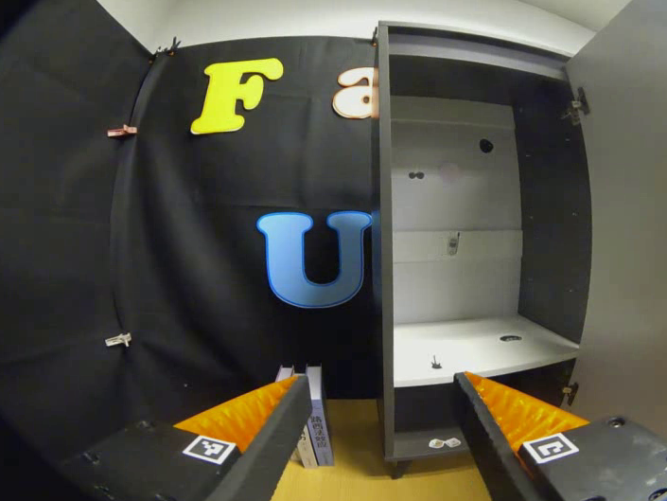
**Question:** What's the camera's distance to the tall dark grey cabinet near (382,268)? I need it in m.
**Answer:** Looks like 0.38 meters.

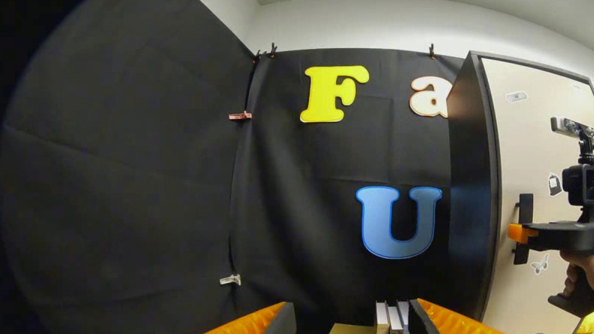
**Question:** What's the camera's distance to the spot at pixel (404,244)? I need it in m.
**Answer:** Looks like 0.76 meters.

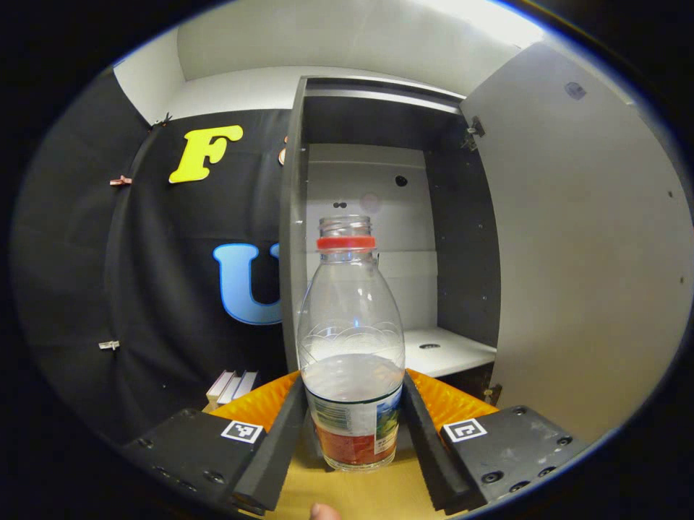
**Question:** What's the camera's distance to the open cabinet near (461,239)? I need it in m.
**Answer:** Looks like 0.47 meters.

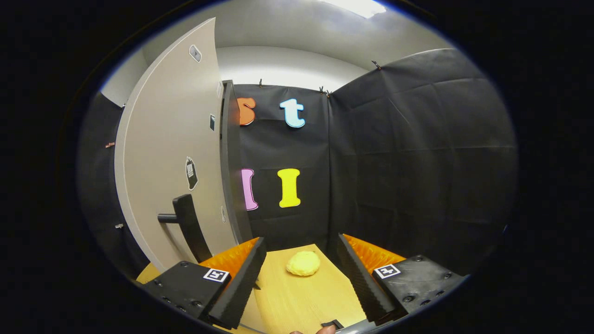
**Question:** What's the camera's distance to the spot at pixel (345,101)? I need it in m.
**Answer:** Looks like 0.98 meters.

